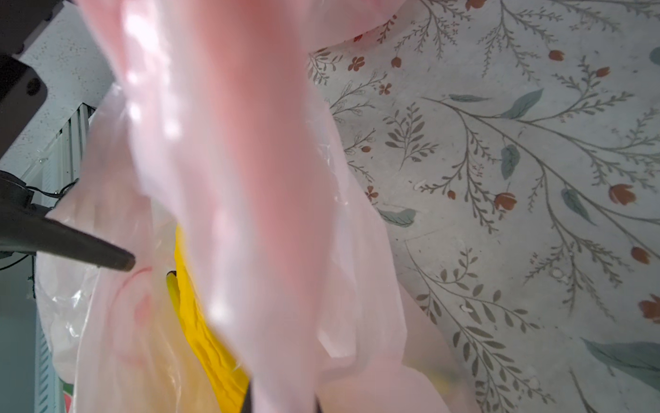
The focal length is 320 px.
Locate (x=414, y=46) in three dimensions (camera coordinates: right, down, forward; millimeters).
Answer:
(73, -135, 293)

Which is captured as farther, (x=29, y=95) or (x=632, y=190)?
(x=632, y=190)

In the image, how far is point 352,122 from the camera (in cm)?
29.4

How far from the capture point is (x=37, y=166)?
0.58 meters

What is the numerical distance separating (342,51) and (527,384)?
11.29 inches

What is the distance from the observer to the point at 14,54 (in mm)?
85

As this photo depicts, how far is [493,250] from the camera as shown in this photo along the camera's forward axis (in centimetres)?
22.1

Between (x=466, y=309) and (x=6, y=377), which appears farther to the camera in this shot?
(x=6, y=377)

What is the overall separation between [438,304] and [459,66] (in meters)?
0.17

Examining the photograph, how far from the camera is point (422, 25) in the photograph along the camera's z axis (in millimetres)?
295

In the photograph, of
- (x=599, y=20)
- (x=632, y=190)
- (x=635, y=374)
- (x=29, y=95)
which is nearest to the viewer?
(x=29, y=95)

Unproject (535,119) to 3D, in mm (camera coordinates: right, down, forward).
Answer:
(135, -56, 235)

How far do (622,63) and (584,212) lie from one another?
0.316 feet

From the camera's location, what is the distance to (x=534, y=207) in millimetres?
219

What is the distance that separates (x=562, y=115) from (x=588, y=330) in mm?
122

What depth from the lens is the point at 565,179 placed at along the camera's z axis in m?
0.22

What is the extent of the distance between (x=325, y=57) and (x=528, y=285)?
0.26m

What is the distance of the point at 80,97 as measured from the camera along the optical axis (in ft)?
1.89

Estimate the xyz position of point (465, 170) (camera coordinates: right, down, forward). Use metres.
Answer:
(0.093, -0.025, 0.242)

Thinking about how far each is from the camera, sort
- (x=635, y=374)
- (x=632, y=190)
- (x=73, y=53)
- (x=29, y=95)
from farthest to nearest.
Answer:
(x=73, y=53) > (x=632, y=190) > (x=635, y=374) > (x=29, y=95)

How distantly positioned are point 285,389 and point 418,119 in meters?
0.23

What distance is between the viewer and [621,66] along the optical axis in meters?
0.23

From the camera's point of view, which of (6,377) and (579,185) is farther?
(6,377)
